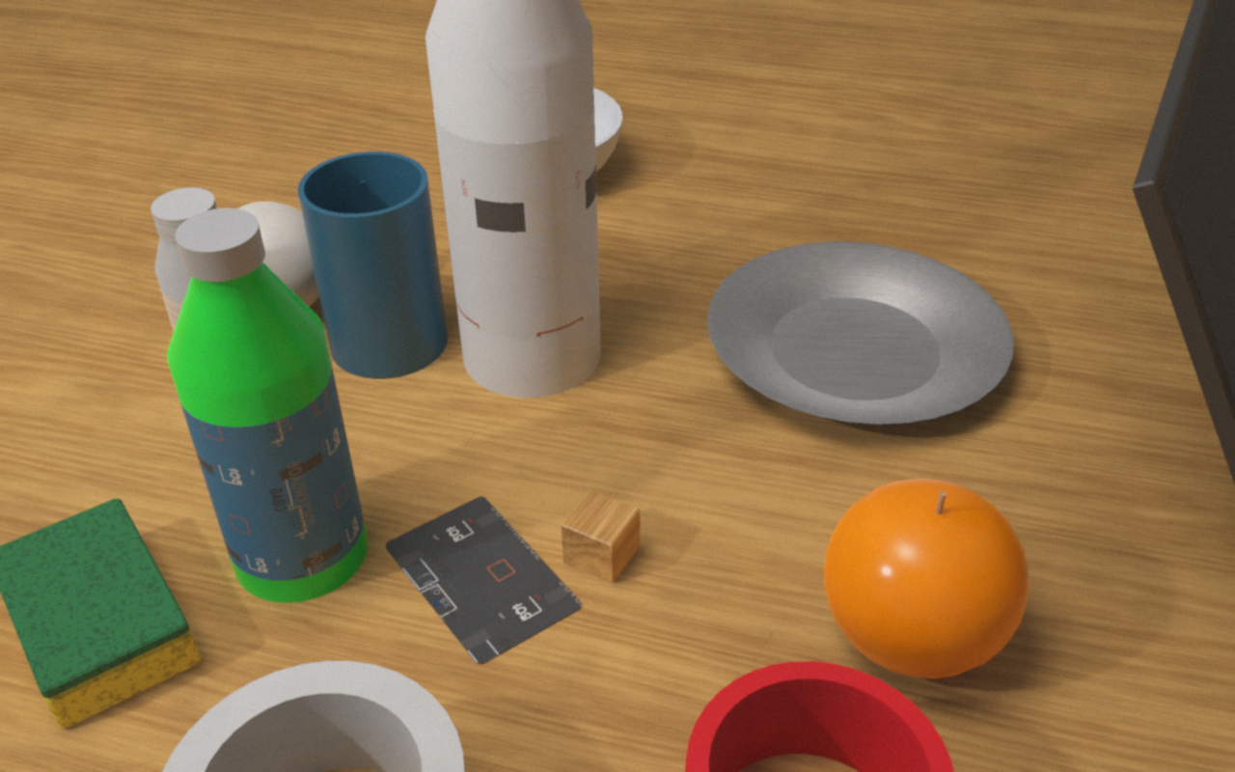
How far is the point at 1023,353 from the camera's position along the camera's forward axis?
0.667 meters

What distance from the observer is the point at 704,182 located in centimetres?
81.2

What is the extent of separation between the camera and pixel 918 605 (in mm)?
458

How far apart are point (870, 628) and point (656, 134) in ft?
1.590

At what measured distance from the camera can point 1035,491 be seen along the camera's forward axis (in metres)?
0.585

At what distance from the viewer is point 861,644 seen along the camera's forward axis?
18.97 inches

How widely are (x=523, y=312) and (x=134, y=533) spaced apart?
0.207 meters

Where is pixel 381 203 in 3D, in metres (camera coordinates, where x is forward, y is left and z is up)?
(0.658, 0.128, 0.099)

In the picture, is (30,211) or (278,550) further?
(30,211)

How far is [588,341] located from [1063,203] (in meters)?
0.351

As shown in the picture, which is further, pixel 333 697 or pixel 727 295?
pixel 727 295

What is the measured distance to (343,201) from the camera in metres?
0.650

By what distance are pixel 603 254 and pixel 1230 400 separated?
1.225 ft

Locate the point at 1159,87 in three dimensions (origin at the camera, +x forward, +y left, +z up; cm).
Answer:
(91.3, -40.7, 22.4)

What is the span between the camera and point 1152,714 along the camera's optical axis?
19.19 inches

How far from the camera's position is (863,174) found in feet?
2.686

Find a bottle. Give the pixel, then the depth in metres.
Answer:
(263, 416), 0.469 metres

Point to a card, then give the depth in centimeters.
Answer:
[482,579], 54.5 centimeters

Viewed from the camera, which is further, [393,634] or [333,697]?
[393,634]
